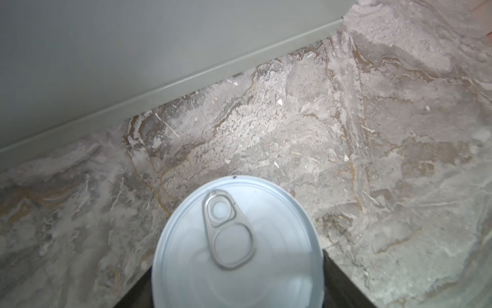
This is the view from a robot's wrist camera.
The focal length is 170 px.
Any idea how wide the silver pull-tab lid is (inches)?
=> 0.8
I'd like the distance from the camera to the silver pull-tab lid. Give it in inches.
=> 3.2
